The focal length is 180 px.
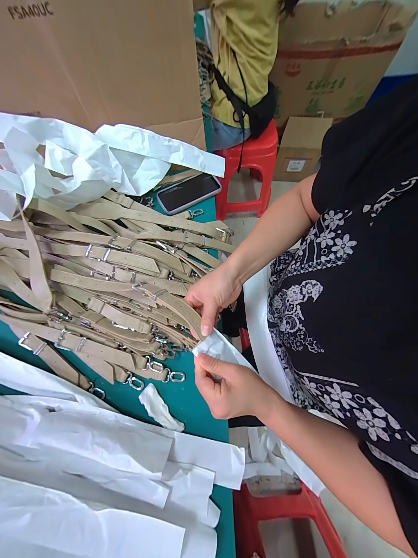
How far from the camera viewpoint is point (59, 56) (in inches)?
15.12

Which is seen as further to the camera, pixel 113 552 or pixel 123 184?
pixel 123 184

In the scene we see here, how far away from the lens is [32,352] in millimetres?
371

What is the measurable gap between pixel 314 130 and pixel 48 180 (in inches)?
57.05

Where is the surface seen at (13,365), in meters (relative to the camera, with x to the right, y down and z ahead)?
(-0.379, 0.168, 0.351)

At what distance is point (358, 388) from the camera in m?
0.18

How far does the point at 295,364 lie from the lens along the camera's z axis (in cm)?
24.5

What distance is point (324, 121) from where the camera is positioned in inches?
43.46

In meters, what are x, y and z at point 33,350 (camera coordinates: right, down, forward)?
(-0.361, 0.147, 0.373)

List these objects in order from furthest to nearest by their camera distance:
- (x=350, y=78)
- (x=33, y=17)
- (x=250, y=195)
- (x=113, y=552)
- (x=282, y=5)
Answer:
(x=250, y=195), (x=350, y=78), (x=282, y=5), (x=33, y=17), (x=113, y=552)

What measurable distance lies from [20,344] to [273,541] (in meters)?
1.28

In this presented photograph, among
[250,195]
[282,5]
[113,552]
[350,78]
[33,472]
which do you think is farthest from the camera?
[250,195]

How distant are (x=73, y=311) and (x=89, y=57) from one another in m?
0.58

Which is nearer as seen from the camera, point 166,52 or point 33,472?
point 33,472

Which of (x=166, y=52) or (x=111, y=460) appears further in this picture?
(x=166, y=52)

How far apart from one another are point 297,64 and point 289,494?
2.00 m

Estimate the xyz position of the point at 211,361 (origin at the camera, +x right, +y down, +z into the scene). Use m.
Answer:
(0.003, 0.114, 0.253)

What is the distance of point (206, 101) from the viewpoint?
0.65m

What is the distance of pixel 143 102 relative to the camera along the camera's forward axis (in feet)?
1.76

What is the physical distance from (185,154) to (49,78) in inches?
13.22

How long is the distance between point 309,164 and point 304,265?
4.717 ft

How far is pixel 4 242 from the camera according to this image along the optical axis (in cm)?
43.4

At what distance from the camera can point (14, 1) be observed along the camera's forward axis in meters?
0.32
